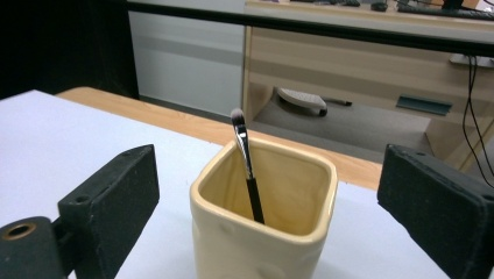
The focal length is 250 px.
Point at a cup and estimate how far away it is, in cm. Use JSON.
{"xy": [246, 249], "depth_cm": 13.7}
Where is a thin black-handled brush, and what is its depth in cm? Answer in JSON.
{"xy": [237, 114], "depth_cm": 19.1}
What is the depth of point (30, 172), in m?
0.308
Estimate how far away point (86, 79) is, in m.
1.415
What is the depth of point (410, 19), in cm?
100.4
